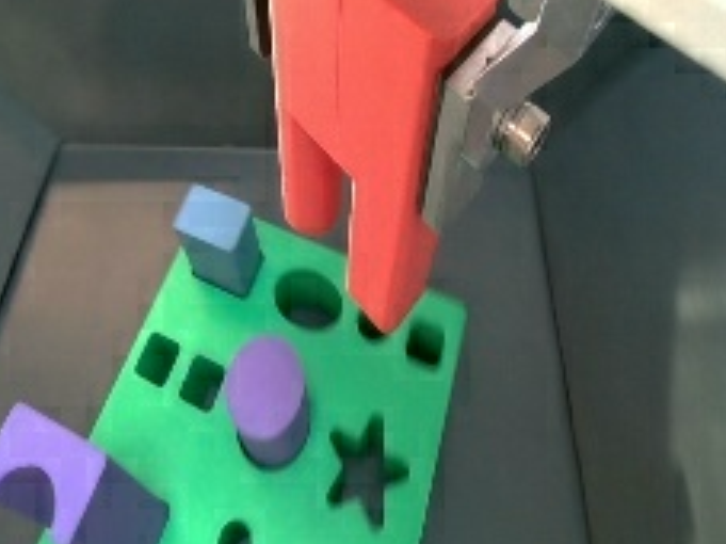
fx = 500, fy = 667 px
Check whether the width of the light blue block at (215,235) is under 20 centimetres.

yes

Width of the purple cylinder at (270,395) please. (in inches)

I'd estimate 2.0 inches.

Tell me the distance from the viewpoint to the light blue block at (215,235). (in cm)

I'd estimate 35.8 centimetres.

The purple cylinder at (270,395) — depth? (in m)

Estimated at 0.306 metres.

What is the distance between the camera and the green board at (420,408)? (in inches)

It's 13.7 inches away.

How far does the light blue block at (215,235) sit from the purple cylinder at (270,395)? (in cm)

Approximately 9.9 centimetres.

